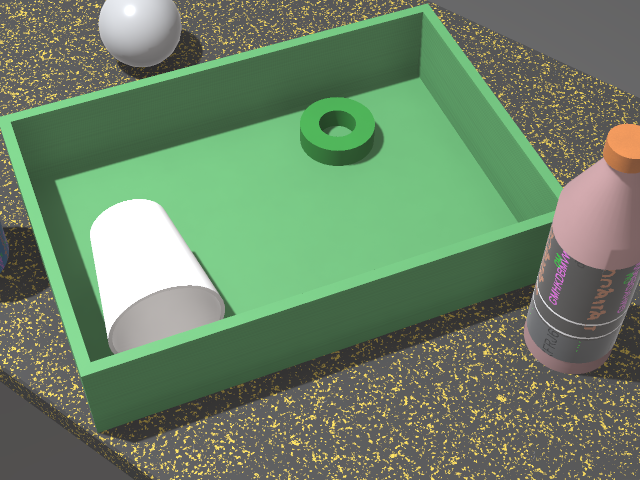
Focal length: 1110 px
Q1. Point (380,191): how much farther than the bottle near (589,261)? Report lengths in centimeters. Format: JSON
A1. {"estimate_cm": 20.9}

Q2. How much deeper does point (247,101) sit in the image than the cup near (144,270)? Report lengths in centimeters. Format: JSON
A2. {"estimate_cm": 19.2}

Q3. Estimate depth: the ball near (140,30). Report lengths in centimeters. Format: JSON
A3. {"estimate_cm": 97.4}

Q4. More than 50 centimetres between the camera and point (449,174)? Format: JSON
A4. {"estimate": true}

